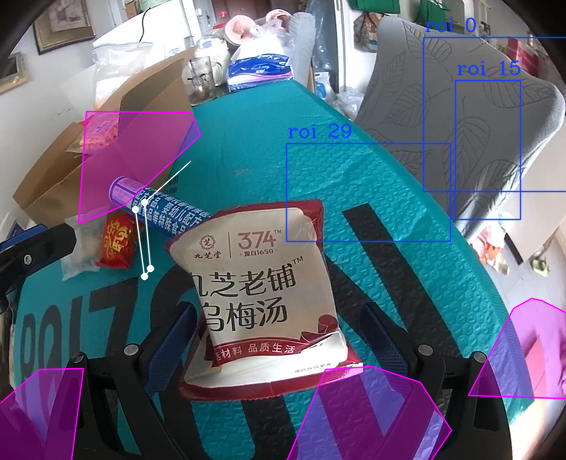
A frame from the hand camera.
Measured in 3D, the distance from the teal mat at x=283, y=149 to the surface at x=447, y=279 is 199 mm.
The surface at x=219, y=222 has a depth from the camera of 113 mm.
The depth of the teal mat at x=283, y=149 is 223 mm.
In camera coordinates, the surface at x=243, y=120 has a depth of 283 mm.
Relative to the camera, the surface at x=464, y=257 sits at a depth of 117 mm.
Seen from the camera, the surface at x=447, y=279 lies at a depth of 113 mm.
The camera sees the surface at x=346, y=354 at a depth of 87 mm.
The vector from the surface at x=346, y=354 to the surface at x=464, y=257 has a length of 117 mm.
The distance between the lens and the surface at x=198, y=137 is 273 mm.
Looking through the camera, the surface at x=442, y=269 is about 118 mm away.
